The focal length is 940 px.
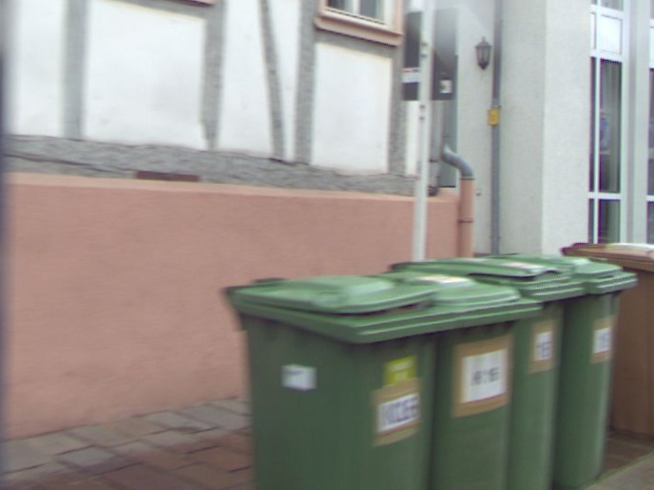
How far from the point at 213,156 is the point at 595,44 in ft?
30.1

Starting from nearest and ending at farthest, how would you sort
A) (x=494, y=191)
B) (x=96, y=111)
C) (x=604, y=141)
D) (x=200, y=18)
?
(x=96, y=111), (x=200, y=18), (x=494, y=191), (x=604, y=141)

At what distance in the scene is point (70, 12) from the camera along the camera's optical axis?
5.19m

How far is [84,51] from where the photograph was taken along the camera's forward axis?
5.29 m

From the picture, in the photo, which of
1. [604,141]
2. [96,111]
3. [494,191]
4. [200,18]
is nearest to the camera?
[96,111]

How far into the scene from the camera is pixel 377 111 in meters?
7.61

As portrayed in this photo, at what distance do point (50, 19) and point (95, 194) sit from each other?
1.00 m

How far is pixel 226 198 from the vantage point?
611 centimetres

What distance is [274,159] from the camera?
6.70 m

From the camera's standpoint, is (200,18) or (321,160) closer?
(200,18)

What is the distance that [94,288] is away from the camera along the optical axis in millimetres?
5329

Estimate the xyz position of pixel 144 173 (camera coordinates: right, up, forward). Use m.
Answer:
(-1.11, 0.41, 5.71)

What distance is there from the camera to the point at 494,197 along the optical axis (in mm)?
13539

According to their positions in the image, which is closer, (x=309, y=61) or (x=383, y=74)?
(x=309, y=61)

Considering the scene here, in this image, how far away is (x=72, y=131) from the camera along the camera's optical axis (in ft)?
17.4

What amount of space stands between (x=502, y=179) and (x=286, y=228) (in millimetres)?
7180

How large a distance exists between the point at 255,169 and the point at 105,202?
1.46 metres

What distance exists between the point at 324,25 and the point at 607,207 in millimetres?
10290

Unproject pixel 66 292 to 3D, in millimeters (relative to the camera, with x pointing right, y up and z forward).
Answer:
(-1445, -266, 5159)

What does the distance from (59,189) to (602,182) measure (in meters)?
10.7

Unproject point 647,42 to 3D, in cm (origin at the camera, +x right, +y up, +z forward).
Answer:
(441, 283, 1486)

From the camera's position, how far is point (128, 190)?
17.9 feet
